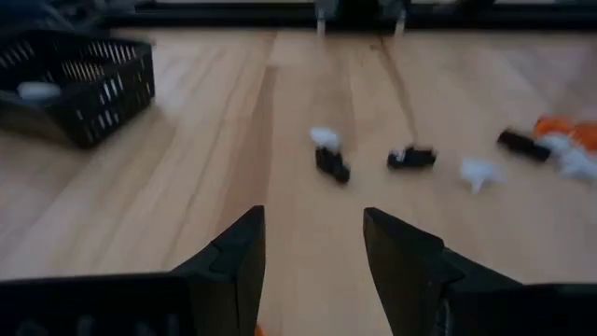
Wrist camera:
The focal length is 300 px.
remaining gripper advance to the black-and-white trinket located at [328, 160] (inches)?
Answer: 4.4 inches
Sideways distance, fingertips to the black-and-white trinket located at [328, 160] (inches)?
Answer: right 0.4 inches
